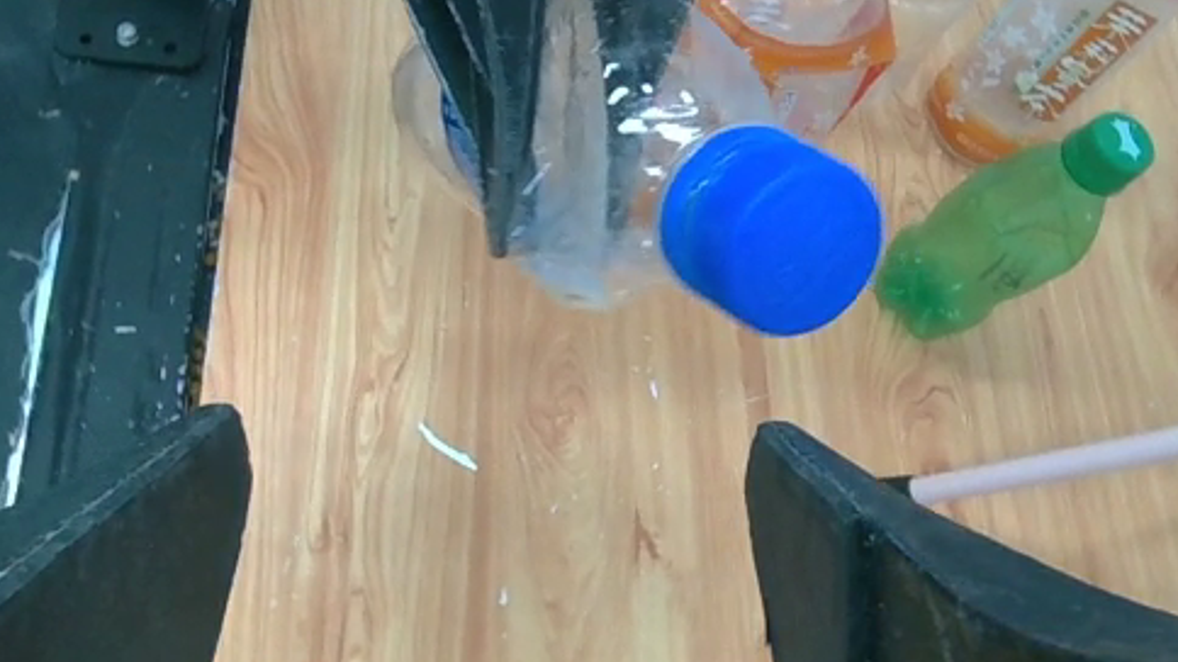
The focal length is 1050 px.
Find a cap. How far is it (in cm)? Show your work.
Location: (770, 210)
Opposite edges: (675, 178), (866, 284)
Apparent size = √((866 - 675)² + (284 - 178)²) = 218 px
Real size ≈ 3.4 cm
Depth = focal length · real size / apparent size = 1050 · 3.4 / 218 = 16.4 cm
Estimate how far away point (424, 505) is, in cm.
46.3
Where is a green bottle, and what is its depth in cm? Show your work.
Location: (1006, 234)
Opposite edges: (984, 166), (1049, 278)
Apparent size = √((1049 - 984)² + (278 - 166)²) = 129 px
Real size ≈ 5.8 cm
Depth = focal length · real size / apparent size = 1050 · 5.8 / 129 = 47.2 cm
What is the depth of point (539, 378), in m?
0.499
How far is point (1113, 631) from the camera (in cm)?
7.2
